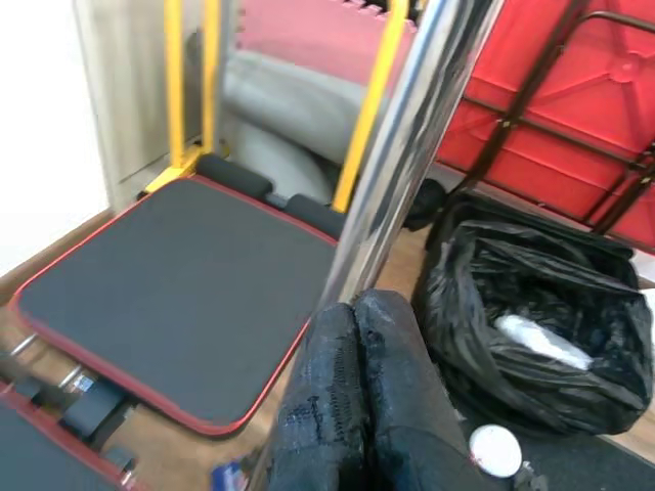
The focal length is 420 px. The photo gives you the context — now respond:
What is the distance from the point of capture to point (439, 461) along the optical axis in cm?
6.3

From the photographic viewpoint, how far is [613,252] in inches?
39.49

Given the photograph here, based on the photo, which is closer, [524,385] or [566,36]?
[524,385]

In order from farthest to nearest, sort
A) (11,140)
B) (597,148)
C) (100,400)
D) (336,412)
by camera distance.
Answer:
(597,148) > (11,140) > (100,400) > (336,412)

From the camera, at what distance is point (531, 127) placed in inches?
45.93

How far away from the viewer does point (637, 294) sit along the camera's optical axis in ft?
3.054

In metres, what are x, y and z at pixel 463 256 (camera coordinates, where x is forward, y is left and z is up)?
(0.911, -0.285, -0.029)

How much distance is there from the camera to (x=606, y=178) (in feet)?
3.835

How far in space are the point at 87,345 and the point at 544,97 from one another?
118.7cm

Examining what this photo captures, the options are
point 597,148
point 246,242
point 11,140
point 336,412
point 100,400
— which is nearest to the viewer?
point 336,412

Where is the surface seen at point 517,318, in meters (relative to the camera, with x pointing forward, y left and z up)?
(0.983, -0.438, -0.180)

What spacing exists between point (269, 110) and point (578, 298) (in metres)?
0.933

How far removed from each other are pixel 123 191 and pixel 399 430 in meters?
1.246

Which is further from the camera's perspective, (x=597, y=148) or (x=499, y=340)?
(x=597, y=148)

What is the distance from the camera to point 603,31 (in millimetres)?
979

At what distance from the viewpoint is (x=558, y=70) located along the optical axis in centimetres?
106.3

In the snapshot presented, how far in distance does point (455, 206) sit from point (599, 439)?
2.120ft

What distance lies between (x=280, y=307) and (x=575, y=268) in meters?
0.775

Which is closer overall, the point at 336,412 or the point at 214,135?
the point at 336,412

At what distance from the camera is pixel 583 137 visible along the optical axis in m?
1.131

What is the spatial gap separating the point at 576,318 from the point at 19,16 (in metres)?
1.351

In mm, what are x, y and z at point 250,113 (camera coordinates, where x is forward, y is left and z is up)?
(1105, 225, 351)

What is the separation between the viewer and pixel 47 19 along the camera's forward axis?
0.751 metres
